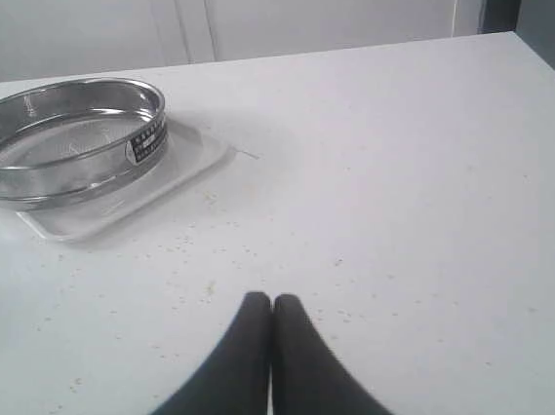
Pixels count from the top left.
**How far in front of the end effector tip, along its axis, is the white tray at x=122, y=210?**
301 mm

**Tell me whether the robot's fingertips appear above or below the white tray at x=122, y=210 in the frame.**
below

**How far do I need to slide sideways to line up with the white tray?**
left 130 mm

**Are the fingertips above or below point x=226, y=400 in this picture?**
above

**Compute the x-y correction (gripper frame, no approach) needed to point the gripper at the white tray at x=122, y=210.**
left 130 mm, then down 84 mm

